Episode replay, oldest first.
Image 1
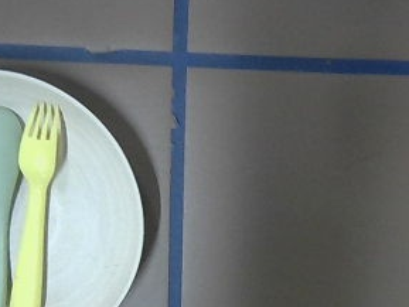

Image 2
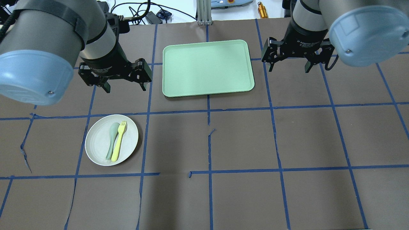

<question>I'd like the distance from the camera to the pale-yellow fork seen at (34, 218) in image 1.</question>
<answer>0.458m</answer>
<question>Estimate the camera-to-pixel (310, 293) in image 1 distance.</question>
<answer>0.466m</answer>
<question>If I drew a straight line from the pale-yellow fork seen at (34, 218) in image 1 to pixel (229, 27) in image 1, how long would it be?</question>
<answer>0.185m</answer>
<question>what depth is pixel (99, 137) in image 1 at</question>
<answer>0.455m</answer>
